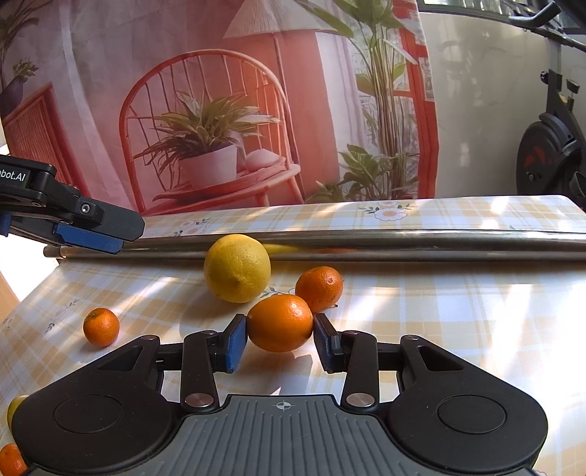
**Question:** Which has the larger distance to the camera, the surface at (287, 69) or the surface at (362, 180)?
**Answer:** the surface at (362, 180)

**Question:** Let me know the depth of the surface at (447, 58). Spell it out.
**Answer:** thirty inches

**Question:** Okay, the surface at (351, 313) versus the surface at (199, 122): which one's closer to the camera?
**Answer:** the surface at (351, 313)

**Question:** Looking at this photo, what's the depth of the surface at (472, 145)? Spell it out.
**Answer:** thirty-seven inches

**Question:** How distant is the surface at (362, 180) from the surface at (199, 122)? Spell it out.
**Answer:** nineteen inches

